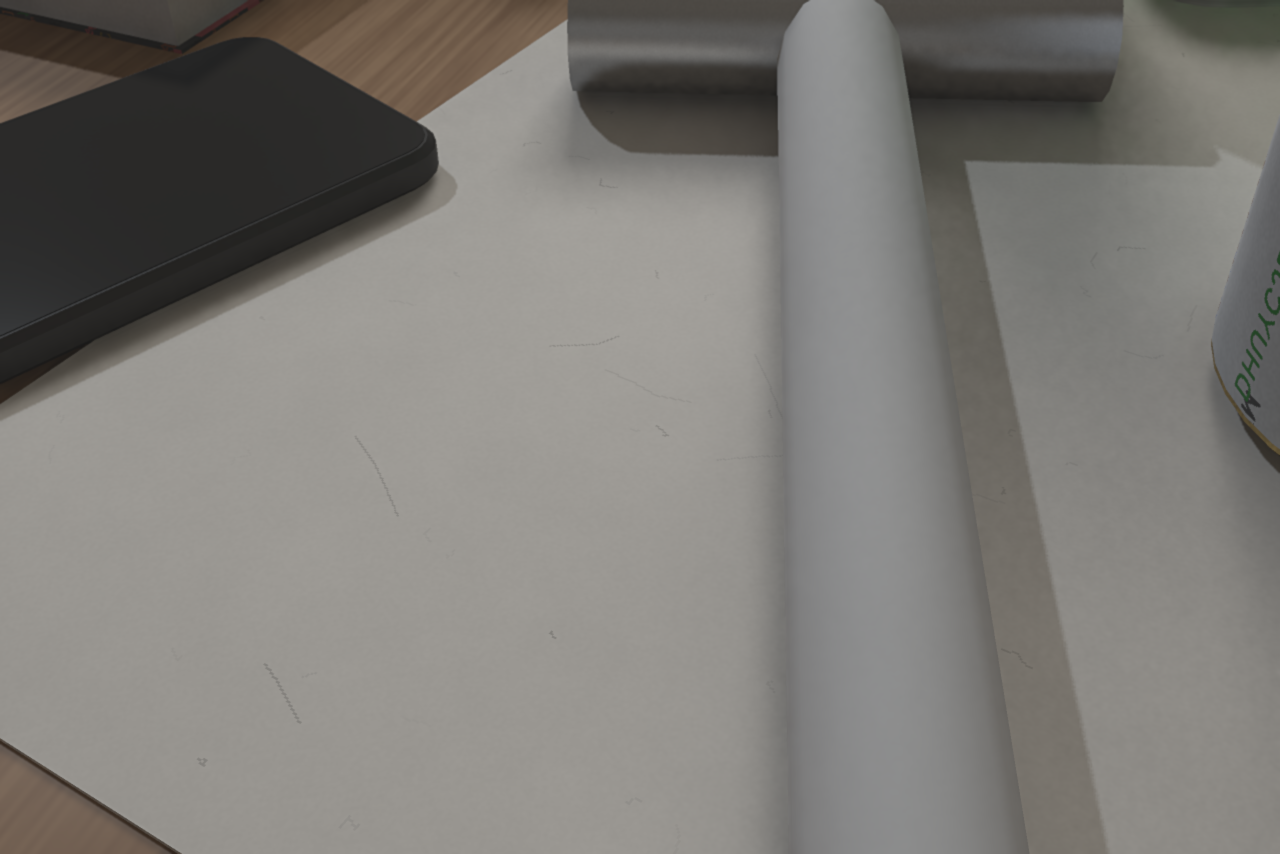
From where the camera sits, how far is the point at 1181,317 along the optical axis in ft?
0.789

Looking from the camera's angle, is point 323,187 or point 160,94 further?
point 160,94

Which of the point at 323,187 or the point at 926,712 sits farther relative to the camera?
the point at 323,187

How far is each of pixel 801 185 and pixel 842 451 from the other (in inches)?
2.72

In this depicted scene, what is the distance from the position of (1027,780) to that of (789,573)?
3.8 cm

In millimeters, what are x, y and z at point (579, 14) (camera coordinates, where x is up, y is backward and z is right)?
(83, -285, -12)

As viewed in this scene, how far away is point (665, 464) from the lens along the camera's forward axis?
214mm

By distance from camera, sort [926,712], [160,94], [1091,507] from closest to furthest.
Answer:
[926,712] → [1091,507] → [160,94]

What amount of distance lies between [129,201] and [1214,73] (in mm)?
226

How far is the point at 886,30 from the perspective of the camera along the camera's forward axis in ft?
0.897

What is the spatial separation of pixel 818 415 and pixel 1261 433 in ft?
0.238

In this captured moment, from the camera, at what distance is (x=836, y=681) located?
15.3 cm

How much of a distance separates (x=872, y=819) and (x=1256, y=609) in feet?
0.266

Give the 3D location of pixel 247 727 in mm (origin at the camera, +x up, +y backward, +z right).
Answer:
(-38, -178, -49)

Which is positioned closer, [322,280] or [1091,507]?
[1091,507]

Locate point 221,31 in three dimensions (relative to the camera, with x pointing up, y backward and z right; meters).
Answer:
(0.092, -0.330, -0.098)

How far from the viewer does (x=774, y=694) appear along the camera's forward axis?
18.1cm

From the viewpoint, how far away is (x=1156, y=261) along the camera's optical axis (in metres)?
0.253

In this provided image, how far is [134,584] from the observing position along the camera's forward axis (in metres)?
0.197

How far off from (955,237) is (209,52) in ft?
0.532

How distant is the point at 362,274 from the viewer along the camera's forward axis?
253 mm

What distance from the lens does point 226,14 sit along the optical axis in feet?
1.097

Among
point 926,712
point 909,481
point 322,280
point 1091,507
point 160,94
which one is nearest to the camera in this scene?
point 926,712
